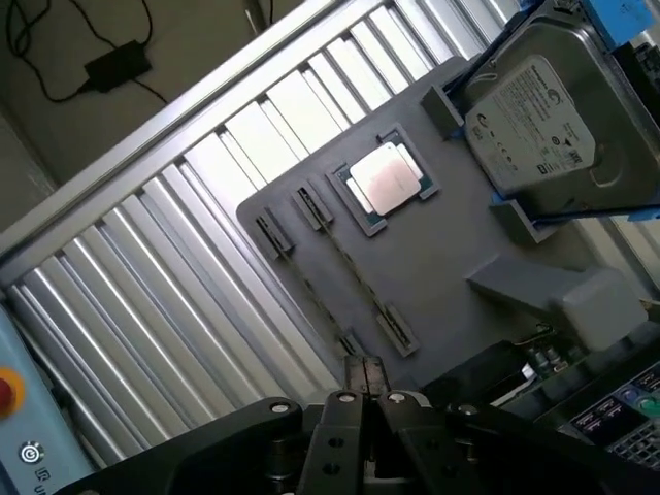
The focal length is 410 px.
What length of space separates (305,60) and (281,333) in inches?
8.35

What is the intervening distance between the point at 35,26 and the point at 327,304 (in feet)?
4.585

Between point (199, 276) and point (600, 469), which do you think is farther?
point (199, 276)

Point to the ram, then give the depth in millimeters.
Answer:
[352,270], 305 millimeters

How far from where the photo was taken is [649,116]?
154 millimetres

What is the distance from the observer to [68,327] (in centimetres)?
32.4

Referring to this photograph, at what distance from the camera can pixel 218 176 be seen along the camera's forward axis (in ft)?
1.031

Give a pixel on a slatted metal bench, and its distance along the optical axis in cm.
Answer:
[207,259], 31.9 cm

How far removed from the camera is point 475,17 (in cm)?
30.4

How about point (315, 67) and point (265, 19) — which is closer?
point (315, 67)

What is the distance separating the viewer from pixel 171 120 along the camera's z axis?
31.0cm

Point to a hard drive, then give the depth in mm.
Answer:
[547, 114], 198 mm

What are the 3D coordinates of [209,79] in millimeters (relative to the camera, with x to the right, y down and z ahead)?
(-91, -132, 308)

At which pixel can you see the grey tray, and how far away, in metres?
[454, 246], 0.303 metres

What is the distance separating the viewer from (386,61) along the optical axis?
1.006ft

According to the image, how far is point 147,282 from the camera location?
322 mm

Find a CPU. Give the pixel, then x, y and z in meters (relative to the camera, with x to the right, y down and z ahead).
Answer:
[388, 180], at (0.042, -0.051, 0.288)

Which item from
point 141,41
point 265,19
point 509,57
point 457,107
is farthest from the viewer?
point 141,41

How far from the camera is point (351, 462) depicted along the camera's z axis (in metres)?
0.078

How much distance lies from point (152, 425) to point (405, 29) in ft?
1.215

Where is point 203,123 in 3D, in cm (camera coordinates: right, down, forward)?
(-9.6, -9.9, 31.1)

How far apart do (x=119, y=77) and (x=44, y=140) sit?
28.7 cm
